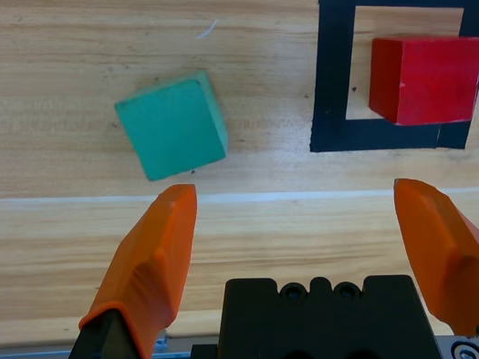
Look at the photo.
If this camera image were flipped horizontally twice, which side of the green cube seen at x=171, y=127 would the black tape rectangle seen at x=334, y=90 be on: left or right?
A: left
B: right
B

Would swinging the camera left bring the black tape rectangle seen at x=334, y=90 closer to the middle of the image?
A: yes
B: no
B

If the arm was aimed at the red cube seen at x=425, y=78 but stopped at the green cube seen at x=171, y=127, on which side of its target did it miss, right or left?
A: right
B: left
B

